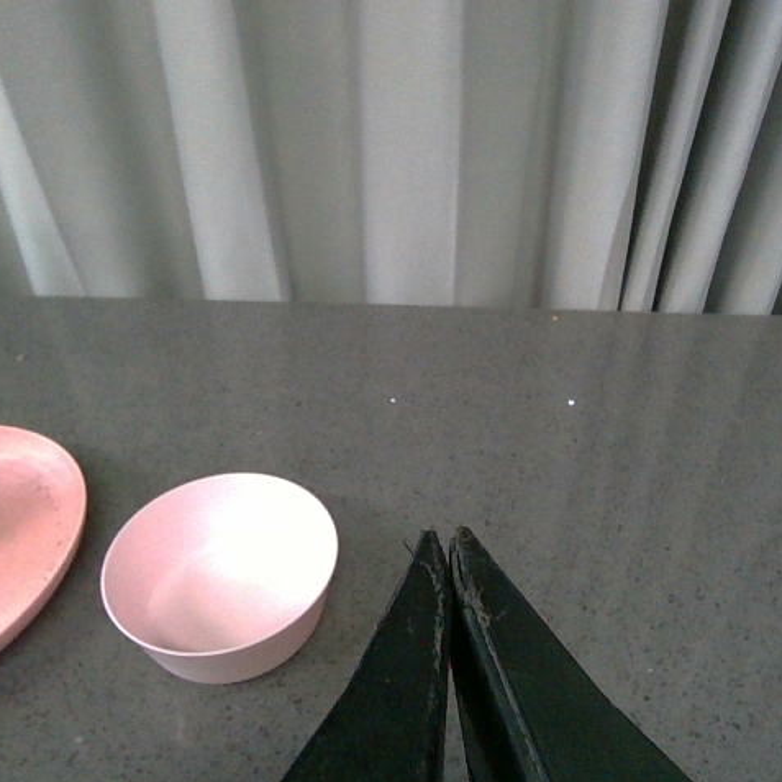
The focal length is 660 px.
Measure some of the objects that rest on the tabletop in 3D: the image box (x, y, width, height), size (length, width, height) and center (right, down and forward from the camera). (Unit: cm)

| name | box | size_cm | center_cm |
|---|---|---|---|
| pink bowl | [100, 474, 238, 210] | [12.1, 11.8, 3.9] | [-8.8, 10.3, 35.9] |

